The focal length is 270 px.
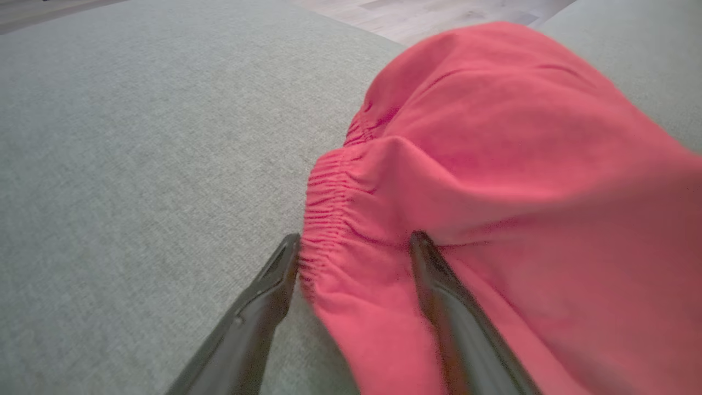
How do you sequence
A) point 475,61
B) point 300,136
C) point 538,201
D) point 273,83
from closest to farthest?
point 538,201 < point 475,61 < point 300,136 < point 273,83

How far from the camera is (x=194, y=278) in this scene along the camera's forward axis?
10.8cm

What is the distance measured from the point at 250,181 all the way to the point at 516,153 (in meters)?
0.116

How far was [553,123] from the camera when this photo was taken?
74 millimetres

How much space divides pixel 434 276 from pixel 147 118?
192 mm

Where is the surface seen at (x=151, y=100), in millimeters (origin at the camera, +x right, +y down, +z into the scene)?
(-134, -80, 178)

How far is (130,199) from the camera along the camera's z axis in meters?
0.130

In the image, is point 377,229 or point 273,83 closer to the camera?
point 377,229

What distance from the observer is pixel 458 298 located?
7.4 centimetres

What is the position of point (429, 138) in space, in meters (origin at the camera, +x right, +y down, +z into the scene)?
(0.027, -0.028, 0.093)

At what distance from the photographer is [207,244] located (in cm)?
11.7

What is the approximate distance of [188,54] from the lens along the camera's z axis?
0.723 ft

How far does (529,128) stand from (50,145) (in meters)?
0.244

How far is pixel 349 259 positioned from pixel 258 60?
20.1 cm

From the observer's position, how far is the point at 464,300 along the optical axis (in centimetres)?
7.3

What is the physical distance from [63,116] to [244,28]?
176mm

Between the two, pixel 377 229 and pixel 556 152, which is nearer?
pixel 556 152

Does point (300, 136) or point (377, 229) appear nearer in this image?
point (377, 229)

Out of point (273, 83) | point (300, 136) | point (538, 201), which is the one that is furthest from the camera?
point (273, 83)

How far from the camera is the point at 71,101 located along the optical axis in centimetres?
17.7

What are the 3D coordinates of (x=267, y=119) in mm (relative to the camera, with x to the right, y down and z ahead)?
(-52, -62, 167)

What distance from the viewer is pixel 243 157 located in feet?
0.483
